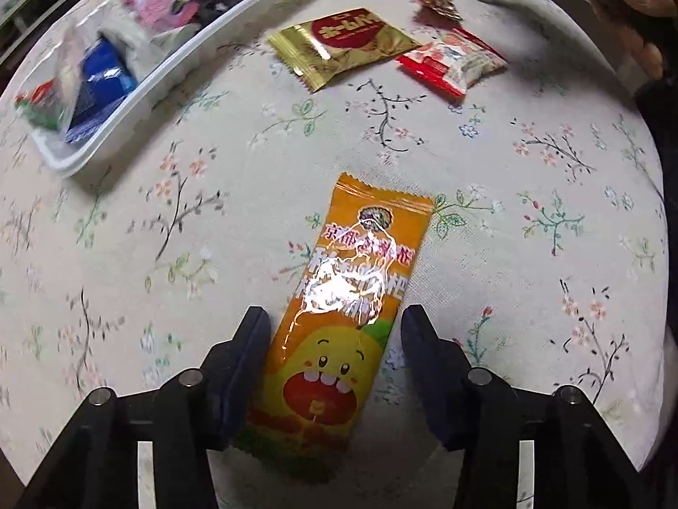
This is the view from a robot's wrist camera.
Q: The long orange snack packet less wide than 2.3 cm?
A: no
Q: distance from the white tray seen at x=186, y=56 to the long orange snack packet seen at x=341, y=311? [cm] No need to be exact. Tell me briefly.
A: Somewhere around 17 cm.
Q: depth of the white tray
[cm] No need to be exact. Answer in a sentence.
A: I'd estimate 16 cm.
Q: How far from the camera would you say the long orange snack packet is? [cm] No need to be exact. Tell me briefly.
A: Around 12 cm.
